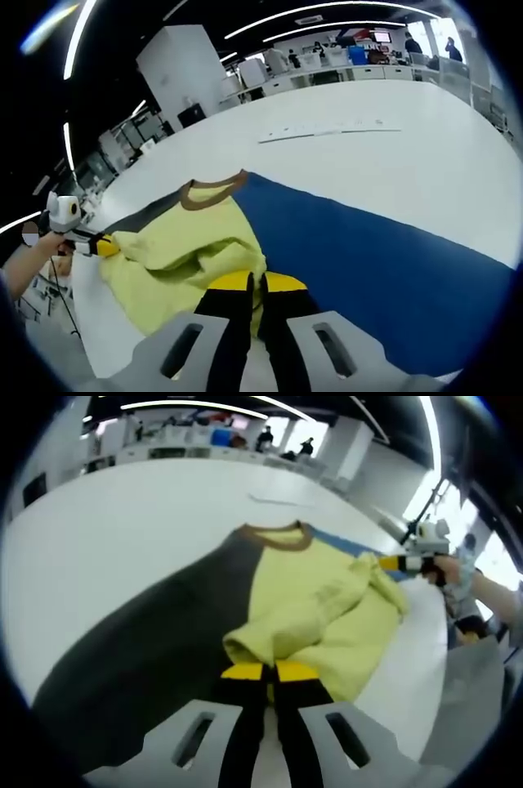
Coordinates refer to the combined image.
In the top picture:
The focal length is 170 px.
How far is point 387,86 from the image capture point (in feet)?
1.344

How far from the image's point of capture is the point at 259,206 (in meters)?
0.200

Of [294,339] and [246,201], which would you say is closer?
[294,339]

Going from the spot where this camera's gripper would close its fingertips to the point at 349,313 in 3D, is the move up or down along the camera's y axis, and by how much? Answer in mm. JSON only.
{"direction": "down", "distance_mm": 24}

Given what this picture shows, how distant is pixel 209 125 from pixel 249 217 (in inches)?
28.31

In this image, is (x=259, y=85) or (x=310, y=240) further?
(x=259, y=85)

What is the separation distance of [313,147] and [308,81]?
2874mm

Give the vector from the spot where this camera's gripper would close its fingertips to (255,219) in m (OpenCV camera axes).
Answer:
(-0.014, -0.030, 0.059)

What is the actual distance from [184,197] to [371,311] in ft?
1.008

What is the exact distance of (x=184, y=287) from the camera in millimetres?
140

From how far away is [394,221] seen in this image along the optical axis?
118mm

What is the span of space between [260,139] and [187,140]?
0.484 meters

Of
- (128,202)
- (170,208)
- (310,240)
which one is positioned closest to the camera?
(310,240)

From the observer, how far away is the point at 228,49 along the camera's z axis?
167.94 inches

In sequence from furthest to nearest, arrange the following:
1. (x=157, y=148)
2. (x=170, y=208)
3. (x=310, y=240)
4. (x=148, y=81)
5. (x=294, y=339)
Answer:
(x=148, y=81) > (x=157, y=148) > (x=170, y=208) > (x=310, y=240) > (x=294, y=339)

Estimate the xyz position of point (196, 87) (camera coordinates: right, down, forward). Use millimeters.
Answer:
(-970, -1718, 2207)

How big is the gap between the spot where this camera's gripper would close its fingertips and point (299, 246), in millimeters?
32

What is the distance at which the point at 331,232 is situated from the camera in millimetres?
140

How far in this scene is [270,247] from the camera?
0.154 metres

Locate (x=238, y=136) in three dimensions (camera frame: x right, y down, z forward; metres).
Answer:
(-0.051, -0.163, 0.442)

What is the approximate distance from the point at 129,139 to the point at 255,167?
6.087 metres

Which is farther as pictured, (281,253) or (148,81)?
(148,81)

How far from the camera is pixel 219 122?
27.93 inches

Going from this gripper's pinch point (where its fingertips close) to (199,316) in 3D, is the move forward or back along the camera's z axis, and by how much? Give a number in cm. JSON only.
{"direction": "back", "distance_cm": 7.0}

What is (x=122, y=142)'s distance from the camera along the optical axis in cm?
413.0

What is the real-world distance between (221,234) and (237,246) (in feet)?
0.196

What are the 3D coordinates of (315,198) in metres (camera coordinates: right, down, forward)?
(0.061, 0.002, 0.177)
